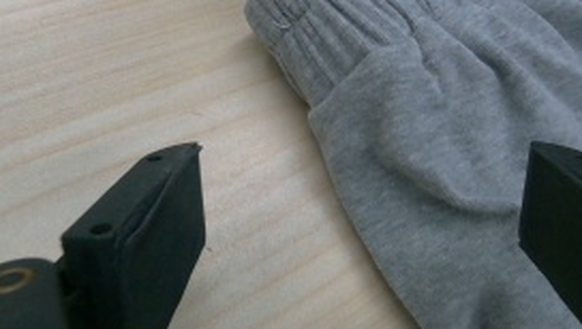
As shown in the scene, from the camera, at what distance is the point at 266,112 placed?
0.519 ft

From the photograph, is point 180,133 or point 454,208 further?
point 180,133

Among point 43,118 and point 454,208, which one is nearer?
point 454,208

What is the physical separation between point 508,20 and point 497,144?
49 mm

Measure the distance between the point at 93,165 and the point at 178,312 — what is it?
4.9 centimetres

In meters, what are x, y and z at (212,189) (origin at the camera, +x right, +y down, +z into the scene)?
(-0.023, 0.007, 0.144)

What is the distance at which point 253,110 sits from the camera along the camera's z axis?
15.7 centimetres

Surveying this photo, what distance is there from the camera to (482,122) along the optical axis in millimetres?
122

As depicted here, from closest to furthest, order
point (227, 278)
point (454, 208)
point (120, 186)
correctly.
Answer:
1. point (120, 186)
2. point (454, 208)
3. point (227, 278)

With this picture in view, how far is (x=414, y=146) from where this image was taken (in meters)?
0.125

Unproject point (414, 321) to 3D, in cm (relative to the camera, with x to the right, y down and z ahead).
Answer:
(3.7, 4.7, 14.1)

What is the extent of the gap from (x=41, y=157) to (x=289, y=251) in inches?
3.01

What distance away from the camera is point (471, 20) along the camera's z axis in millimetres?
137

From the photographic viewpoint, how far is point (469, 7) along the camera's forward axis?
0.139 metres

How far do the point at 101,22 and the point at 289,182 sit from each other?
83 mm

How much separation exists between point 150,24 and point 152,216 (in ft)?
0.348

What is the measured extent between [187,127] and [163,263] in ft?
0.242

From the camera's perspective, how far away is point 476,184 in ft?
0.364

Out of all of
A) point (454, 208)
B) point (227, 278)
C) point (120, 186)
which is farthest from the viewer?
point (227, 278)

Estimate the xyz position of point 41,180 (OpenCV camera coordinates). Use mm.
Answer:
(-70, 4, 136)

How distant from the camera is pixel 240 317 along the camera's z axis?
0.132 metres

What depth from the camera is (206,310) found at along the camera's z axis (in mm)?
131

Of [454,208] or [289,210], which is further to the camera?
[289,210]
